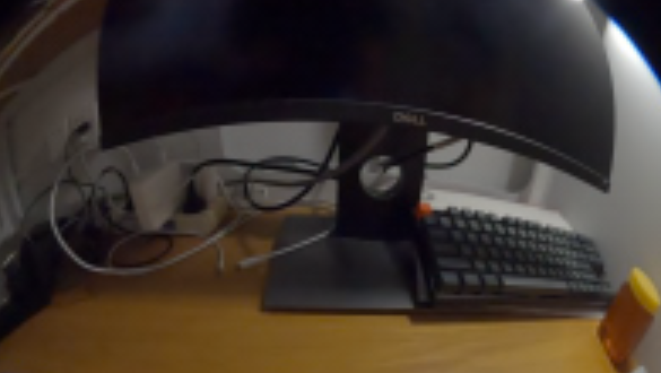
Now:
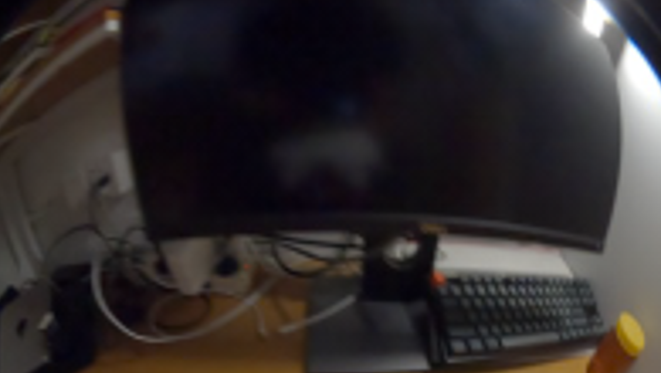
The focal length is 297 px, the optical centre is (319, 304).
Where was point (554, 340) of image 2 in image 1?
[562, 289]
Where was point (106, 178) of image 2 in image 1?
[86, 125]
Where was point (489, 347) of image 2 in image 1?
[488, 284]
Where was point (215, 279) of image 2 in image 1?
[179, 217]
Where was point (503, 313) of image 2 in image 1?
[502, 251]
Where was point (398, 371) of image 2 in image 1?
[375, 308]
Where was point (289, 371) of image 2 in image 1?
[245, 305]
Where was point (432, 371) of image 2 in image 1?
[417, 311]
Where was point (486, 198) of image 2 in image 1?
[470, 95]
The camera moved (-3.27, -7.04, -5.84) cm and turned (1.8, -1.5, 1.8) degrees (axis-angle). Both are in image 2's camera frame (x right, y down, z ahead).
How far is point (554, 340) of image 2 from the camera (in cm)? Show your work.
In image 1: (562, 289)
Lens distortion: too large to triangulate
Depth by eye ≈ 32.3 cm
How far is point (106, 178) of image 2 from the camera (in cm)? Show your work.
In image 1: (86, 125)
Lens distortion: too large to triangulate
Depth by eye ≈ 40.5 cm
